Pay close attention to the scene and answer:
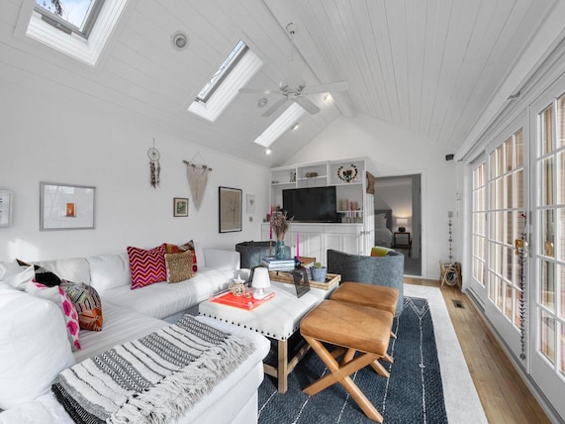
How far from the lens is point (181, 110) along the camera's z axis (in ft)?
10.5

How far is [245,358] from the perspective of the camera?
1233mm

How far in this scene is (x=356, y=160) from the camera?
483 centimetres

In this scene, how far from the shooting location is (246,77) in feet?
10.9

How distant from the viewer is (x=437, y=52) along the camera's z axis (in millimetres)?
2227

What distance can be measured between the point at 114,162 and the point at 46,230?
0.95 metres

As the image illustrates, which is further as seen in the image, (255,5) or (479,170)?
(479,170)

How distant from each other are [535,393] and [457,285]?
2.74 m

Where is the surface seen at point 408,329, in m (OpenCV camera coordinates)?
(1.25, 1.18, 2.70)

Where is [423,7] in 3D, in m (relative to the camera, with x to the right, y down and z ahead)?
(0.95, -1.38, 1.83)

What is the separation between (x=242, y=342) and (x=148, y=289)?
5.25ft

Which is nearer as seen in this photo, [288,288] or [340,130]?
[288,288]

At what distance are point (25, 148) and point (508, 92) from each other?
12.8 feet

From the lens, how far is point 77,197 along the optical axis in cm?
250

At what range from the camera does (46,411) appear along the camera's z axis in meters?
0.83

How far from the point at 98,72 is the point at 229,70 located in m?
1.47

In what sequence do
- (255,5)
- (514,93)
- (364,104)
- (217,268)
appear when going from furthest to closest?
(364,104), (217,268), (255,5), (514,93)

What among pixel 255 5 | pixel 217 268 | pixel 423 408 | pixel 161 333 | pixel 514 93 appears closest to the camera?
pixel 161 333

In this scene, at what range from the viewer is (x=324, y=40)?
2835 millimetres

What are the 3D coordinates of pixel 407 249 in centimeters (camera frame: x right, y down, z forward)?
(349, 105, 760)

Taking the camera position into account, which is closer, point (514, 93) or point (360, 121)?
point (514, 93)

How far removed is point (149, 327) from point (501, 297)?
3.10 m

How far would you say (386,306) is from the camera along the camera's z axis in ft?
6.87
